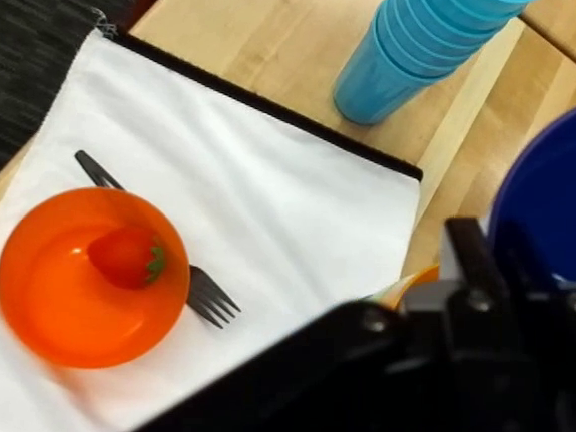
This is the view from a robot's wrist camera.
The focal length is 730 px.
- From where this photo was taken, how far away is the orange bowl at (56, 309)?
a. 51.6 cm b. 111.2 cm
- a
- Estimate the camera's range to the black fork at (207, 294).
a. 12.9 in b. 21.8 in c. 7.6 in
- b
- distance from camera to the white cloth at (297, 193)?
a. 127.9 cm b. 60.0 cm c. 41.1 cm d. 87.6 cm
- b
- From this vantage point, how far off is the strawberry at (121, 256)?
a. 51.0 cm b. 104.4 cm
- a
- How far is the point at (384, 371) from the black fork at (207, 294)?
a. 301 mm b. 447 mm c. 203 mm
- b
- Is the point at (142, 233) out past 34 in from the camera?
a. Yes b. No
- b
